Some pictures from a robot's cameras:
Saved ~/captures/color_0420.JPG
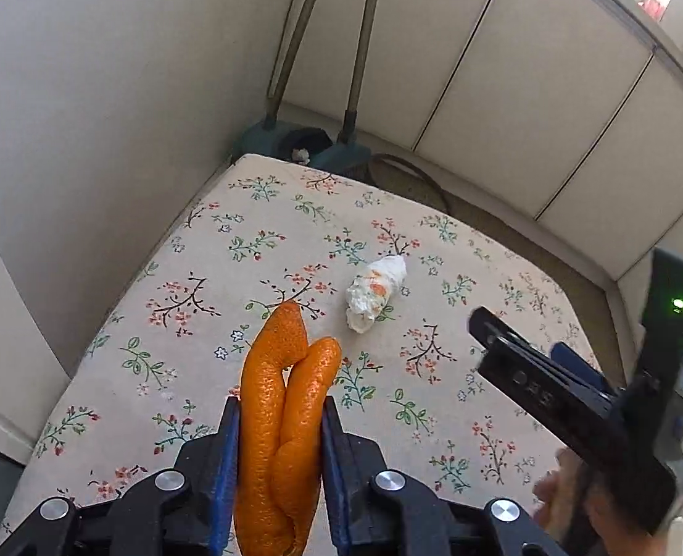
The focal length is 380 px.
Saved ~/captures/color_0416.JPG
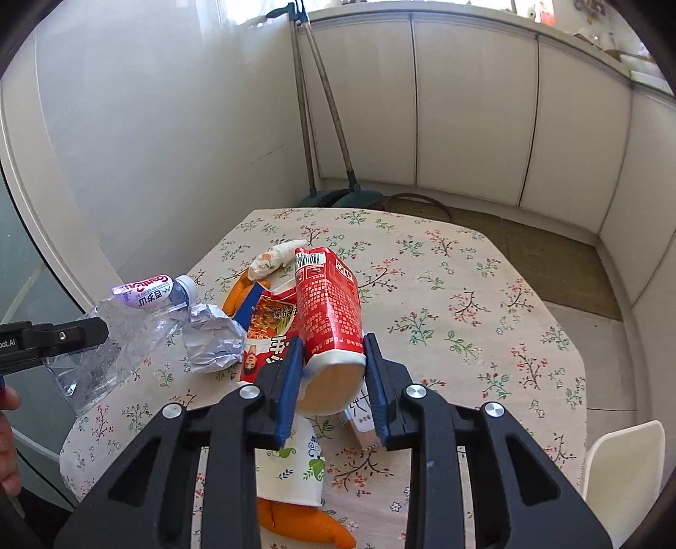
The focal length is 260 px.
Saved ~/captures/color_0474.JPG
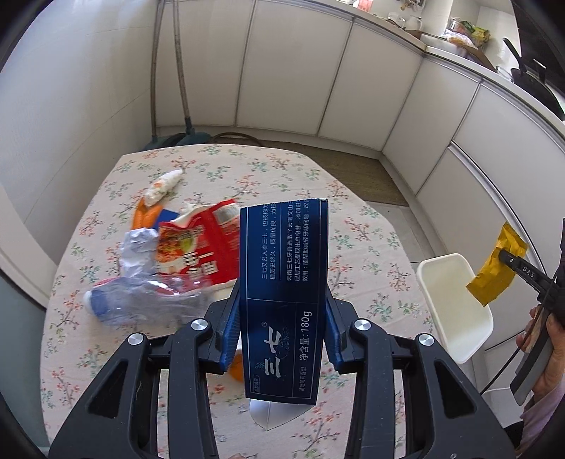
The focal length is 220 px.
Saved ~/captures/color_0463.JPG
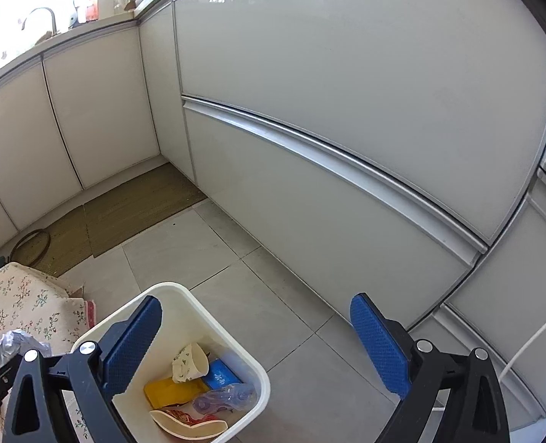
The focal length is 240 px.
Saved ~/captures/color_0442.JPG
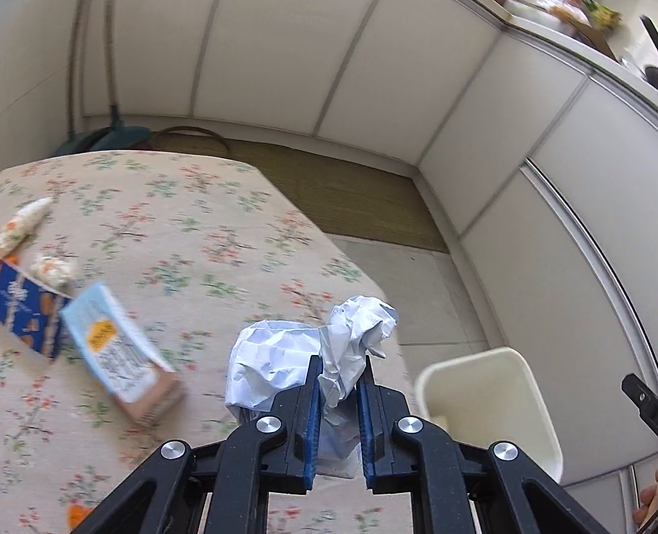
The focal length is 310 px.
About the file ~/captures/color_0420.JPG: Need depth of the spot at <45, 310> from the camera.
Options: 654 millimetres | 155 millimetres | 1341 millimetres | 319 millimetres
319 millimetres
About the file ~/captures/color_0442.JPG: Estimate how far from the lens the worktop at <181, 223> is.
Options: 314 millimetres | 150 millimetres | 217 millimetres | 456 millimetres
314 millimetres
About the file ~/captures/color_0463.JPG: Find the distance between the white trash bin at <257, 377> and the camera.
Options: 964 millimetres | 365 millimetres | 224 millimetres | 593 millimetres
224 millimetres
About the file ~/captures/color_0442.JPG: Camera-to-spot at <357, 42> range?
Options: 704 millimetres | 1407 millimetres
704 millimetres
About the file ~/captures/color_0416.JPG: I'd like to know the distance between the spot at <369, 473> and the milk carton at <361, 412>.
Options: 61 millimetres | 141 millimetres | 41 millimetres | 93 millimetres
61 millimetres
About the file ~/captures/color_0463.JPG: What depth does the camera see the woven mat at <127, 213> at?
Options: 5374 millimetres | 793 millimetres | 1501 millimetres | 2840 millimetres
793 millimetres
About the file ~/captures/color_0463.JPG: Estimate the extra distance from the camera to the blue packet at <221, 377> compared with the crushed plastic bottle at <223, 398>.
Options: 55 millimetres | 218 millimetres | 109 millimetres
55 millimetres
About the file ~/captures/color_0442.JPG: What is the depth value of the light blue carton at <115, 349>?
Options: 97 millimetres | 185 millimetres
185 millimetres
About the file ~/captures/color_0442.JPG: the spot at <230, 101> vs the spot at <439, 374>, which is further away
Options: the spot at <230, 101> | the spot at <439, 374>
the spot at <230, 101>
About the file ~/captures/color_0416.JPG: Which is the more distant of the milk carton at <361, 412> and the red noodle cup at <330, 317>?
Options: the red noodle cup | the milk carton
the milk carton
